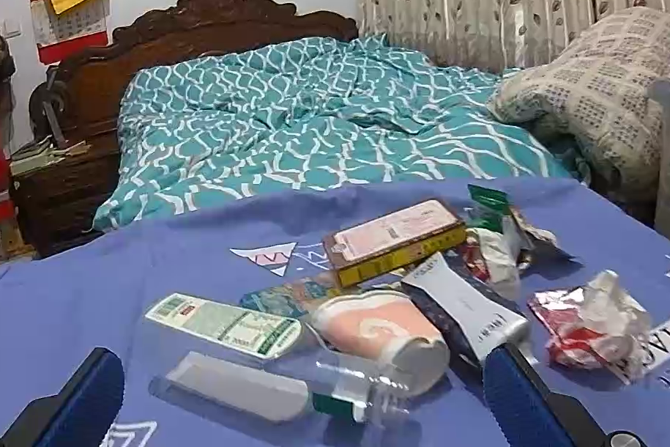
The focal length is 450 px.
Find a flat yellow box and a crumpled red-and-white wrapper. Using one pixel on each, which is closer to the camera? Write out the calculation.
Flat yellow box: at (397, 240), depth ≈ 37.7 cm
Crumpled red-and-white wrapper: at (591, 328), depth ≈ 27.0 cm
Depths: 27.0 < 37.7
Answer: crumpled red-and-white wrapper
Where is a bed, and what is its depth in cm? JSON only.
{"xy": [320, 119], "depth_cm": 125.7}
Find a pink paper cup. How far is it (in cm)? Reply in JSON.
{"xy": [378, 332], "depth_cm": 30.1}
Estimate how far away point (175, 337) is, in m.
0.300
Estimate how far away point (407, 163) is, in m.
0.852
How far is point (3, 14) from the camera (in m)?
1.660
